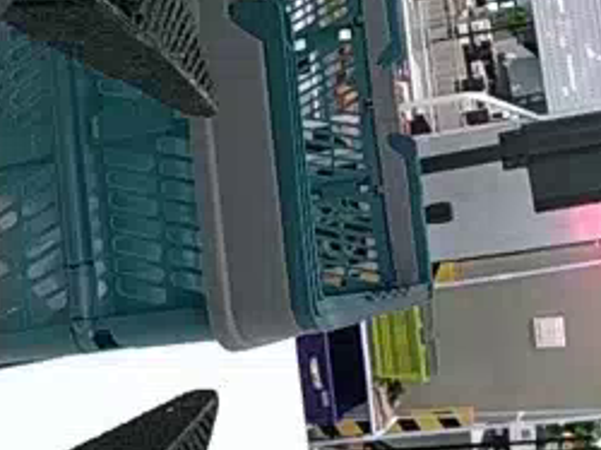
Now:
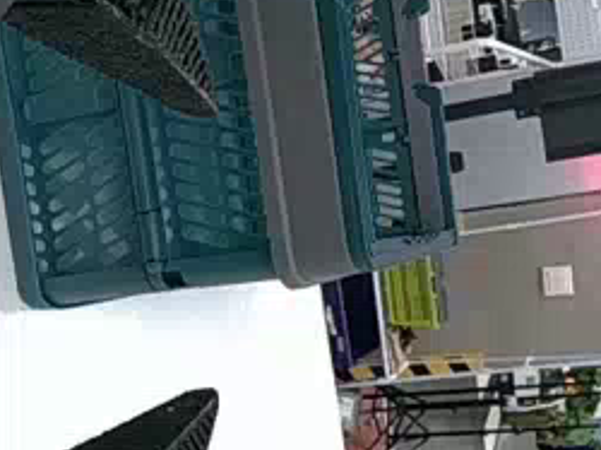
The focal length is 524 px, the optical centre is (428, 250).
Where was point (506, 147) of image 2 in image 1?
[496, 198]
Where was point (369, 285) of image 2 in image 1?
[356, 337]
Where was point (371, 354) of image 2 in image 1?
[357, 409]
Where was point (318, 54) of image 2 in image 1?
[264, 99]
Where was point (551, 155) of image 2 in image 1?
[540, 205]
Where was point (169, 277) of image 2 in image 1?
[98, 337]
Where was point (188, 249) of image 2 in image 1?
[123, 305]
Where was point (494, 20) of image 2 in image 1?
[485, 76]
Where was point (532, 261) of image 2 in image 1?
[524, 312]
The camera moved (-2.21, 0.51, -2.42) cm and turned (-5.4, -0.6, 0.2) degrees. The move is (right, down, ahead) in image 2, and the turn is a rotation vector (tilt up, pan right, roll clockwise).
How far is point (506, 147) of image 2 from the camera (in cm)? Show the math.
Match in image 1: (496, 198)
Lens distortion: small
Without the rotation = (496, 198) rotated by (5.4, 0.6, -0.2) degrees = (502, 147)
Shift in x = 502 - 506 = -4 px, too small to triangulate
Estimated depth: about 223.9 cm
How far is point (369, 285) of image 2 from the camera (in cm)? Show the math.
Match in image 1: (356, 337)
Lens distortion: small
Without the rotation = (356, 337) rotated by (5.4, 0.6, -0.2) degrees = (363, 287)
Shift in x = 363 - 369 = -6 px, too small to triangulate
Estimated depth: about 217.2 cm
